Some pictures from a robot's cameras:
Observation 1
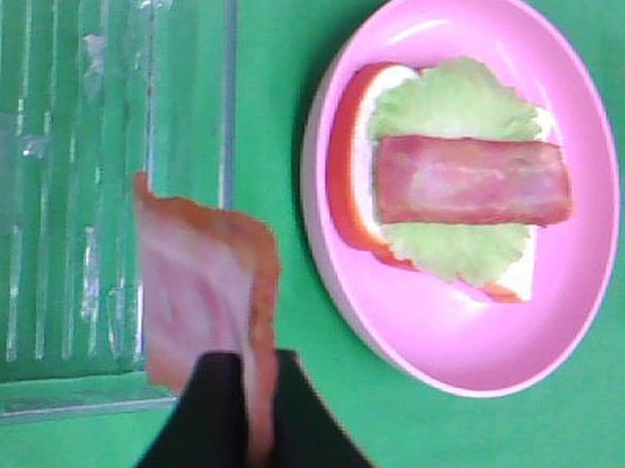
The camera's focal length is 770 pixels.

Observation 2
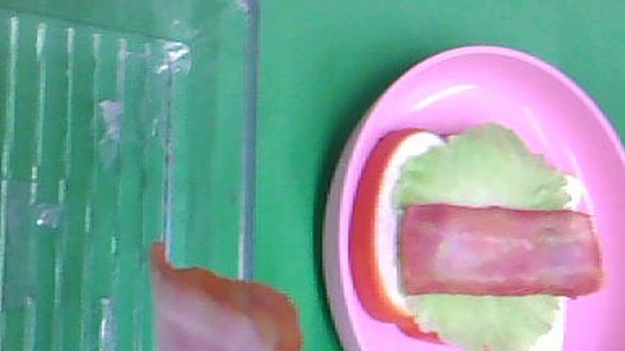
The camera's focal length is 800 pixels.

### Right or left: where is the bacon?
right

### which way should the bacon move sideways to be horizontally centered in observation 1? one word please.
left

